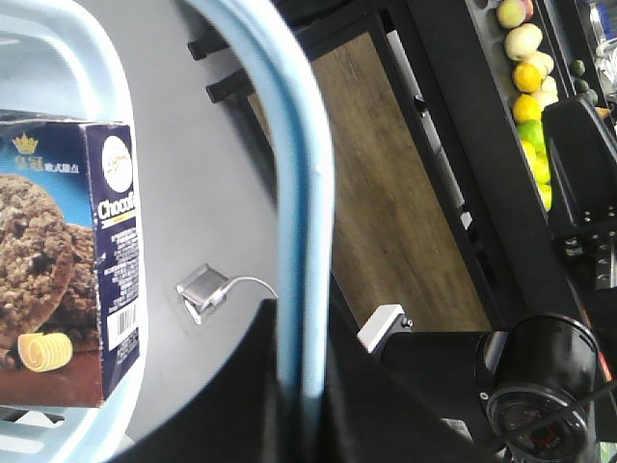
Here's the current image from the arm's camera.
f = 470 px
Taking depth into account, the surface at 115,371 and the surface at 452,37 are 38.0 inches apart.
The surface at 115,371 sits 8.6 inches from the camera.
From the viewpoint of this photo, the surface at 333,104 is 48.7 inches away.
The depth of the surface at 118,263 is 8.1 inches.
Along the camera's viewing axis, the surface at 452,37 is 38.7 inches out.
